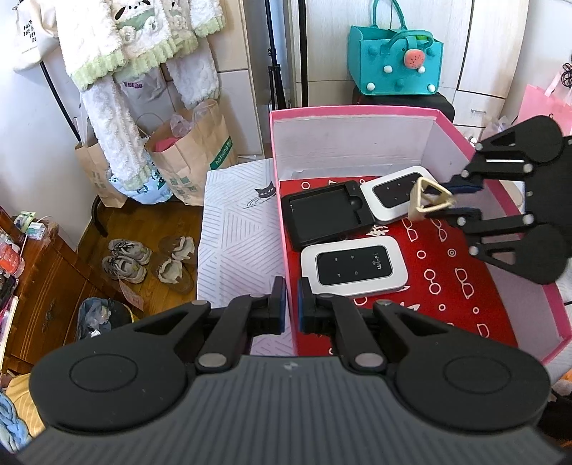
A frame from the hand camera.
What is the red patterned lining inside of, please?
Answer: A pink-edged box.
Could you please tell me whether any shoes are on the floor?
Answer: Yes, there are.
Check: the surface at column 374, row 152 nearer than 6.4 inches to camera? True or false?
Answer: False
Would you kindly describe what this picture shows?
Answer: A black gripper is in front of an open pink-edged box holding black and white objects on a red patterned lining, while another black robotic gripper reaches in from the right in a room with bags, clothes and shoes.
